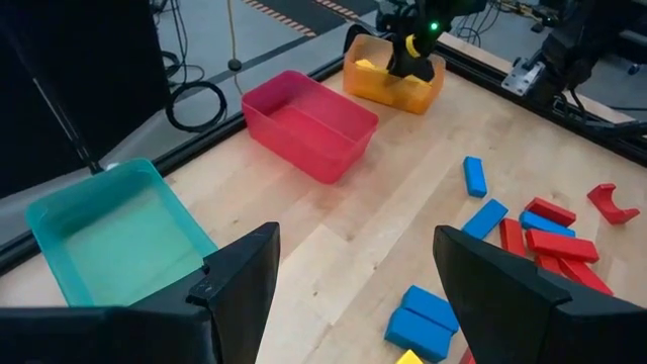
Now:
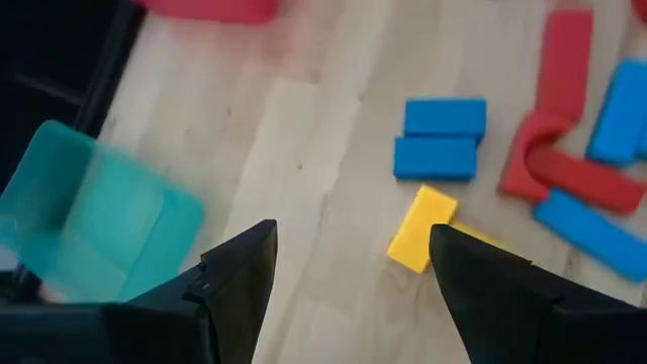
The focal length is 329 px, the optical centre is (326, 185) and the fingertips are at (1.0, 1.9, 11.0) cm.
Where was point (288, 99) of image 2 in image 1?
[324, 241]
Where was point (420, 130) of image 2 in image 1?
[414, 309]
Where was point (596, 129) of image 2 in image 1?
out of view
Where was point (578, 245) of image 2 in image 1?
out of view
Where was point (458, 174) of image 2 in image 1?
[434, 352]
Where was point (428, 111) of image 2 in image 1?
[423, 298]
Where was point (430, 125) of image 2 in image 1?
[423, 309]
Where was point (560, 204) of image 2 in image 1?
out of view
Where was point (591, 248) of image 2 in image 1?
out of view
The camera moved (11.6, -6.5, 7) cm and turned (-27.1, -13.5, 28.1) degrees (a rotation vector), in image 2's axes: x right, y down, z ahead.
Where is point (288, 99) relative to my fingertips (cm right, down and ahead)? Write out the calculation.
Match in image 1: (324, 241)
Lens distortion: small
With the camera's turn undone = (324, 241) rotated by (27.1, 13.5, -28.1) degrees = (391, 60)
Disparity in x = 391 − 288 = 103 px
Pixels from centre = 391 − 326 = 65 px
Depth = (focal length × move right − pixels from centre × move ahead) / disparity = (329 × 11.6 − 65 × 7) / 103 = (3816.4 − 455) / 103 = 3361.4 / 103 = 32.6 cm
Right of the camera = (x − centre x) × depth / focal length = (288 − 326) × 32.6 / 329 = -3.8 cm
Down from the camera = (y − centre y) × depth / focal length = (99 − 185) × 32.6 / 329 = -8.5 cm
From the fingertips = (right, down, depth) − fingertips = (-3.8, -8.5, 32.6) − (1.0, 1.9, 11.0) = (-4.8, -10.4, 21.6) cm
If I closed now, would that point be between the fingertips? no
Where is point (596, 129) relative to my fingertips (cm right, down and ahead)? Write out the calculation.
Match in image 1: out of view, so can't triangulate
Depth ≈ 23.8 cm
Right of the camera ≈ 19.9 cm
Down from the camera ≈ -4.1 cm
From the fingertips = (right, down, depth) − fingertips = (19.9, -4.1, 23.8) − (1.0, 1.9, 11.0) = (18.9, -6.0, 12.8) cm
If I closed now, would that point be between the fingertips? no
